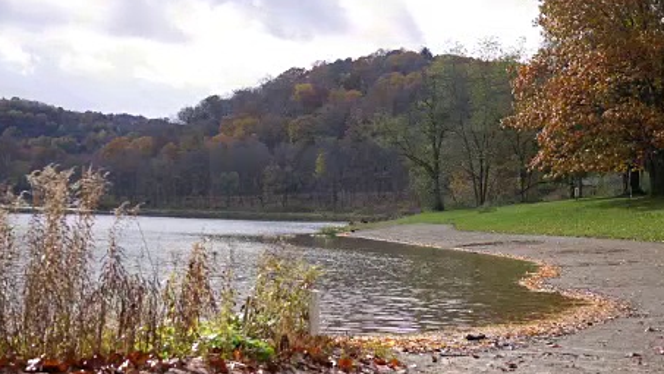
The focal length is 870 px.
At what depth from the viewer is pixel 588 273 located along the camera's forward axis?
20.8 metres

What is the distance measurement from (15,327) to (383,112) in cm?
6942

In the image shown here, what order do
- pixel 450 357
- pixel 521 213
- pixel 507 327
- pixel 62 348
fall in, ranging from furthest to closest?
pixel 521 213
pixel 507 327
pixel 450 357
pixel 62 348

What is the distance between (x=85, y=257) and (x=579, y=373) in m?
4.81

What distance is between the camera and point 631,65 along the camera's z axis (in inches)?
1381

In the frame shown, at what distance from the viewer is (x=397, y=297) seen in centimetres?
1794

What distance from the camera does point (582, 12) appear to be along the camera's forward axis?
1409 inches

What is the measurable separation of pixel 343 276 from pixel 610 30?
1867cm

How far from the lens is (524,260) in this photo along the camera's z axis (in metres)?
27.0

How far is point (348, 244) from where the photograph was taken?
130 feet

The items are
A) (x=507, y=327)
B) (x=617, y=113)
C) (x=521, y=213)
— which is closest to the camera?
(x=507, y=327)

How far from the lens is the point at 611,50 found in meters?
34.6

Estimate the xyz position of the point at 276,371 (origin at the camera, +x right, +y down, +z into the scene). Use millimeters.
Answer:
(-474, 1567, 7354)

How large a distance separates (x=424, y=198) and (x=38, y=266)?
63.9 meters

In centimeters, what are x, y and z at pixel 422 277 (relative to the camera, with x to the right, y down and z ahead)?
(229, 230, 2214)

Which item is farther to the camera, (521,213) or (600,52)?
(521,213)

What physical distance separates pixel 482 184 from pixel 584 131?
30678 millimetres

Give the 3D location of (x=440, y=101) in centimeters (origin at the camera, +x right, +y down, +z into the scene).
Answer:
(820, -645, 6623)

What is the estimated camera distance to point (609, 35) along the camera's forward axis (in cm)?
3494

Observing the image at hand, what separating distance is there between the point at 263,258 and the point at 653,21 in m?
30.8

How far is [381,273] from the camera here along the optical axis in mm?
23619

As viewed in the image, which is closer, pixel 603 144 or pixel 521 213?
pixel 603 144

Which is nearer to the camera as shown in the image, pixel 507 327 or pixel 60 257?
pixel 60 257
